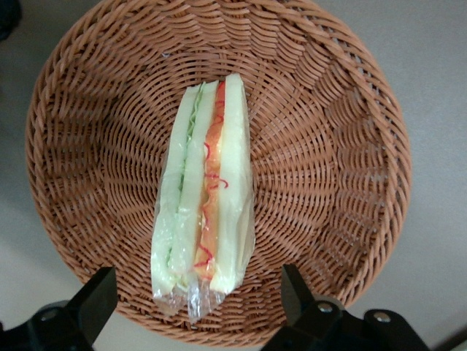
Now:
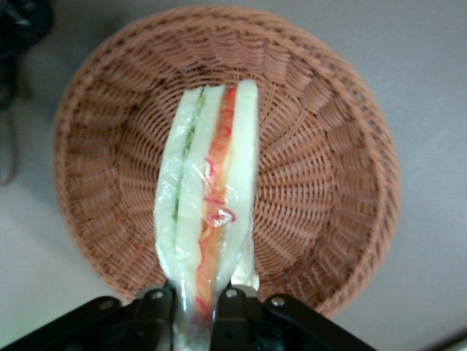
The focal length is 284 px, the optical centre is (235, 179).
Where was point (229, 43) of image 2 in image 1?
[213, 16]
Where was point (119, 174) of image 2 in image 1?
[103, 174]
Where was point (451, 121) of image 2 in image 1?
[454, 87]
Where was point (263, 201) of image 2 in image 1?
[261, 189]
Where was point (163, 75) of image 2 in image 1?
[144, 61]
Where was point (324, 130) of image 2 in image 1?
[321, 106]
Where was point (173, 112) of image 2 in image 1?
[158, 101]
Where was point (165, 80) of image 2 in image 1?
[147, 67]
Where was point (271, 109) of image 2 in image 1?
[263, 87]
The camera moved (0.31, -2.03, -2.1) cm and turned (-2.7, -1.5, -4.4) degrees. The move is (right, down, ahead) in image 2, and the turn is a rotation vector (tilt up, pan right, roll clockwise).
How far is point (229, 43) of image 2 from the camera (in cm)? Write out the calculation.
In image 1: (213, 16)
Lens distortion: small
Without the rotation = (213, 16) rotated by (2.7, 1.5, 4.4) degrees = (233, -3)
Shift in y = -3 - 43 = -46 px
Pixels from centre = -3 - 179 = -182 px
Depth = (focal length × move down - pixels from centre × move ahead) / shift = (284 × (-2.03) - (-182) × (-2.1)) / (-46) = (-576.52 - 382.2) / (-46) = -958.72 / (-46) = 20.8 cm
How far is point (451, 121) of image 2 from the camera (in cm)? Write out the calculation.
In image 1: (454, 87)
Lens distortion: small
Without the rotation = (454, 87) rotated by (2.7, 1.5, 4.4) degrees = (477, 88)
Shift in y = 88 - 121 = -33 px
Pixels from centre = 88 - 179 = -91 px
Depth = (focal length × move down - pixels from centre × move ahead) / shift = (284 × (-2.03) - (-91) × (-2.1)) / (-33) = (-576.52 - 191.1) / (-33) = -767.62 / (-33) = 23.3 cm
